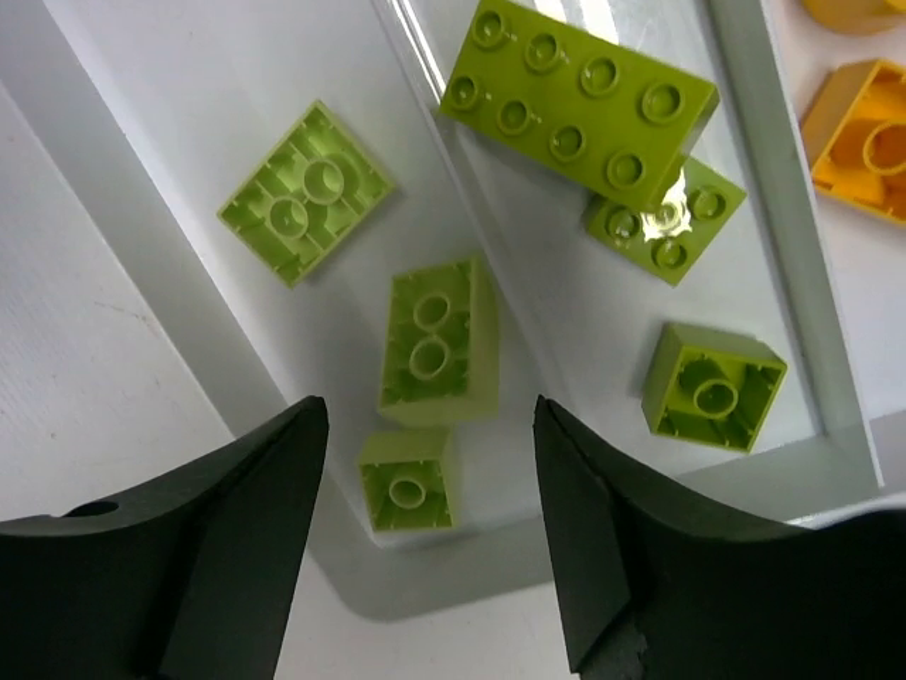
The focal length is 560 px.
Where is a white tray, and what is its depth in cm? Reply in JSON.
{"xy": [203, 84], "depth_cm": 17.4}
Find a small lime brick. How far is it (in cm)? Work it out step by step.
Location: (712, 383)
Endpoints: (702, 442), (724, 332)
Size in pixels = √((724 − 702)² + (442 − 332)²) = 112 px
Real size ≈ 3.5 cm
Distance = focal length × real size / size in pixels = 560 × 3.5 / 112 = 17.5 cm
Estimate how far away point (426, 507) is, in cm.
20.0
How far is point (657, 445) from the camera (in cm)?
20.2
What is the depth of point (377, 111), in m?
0.17
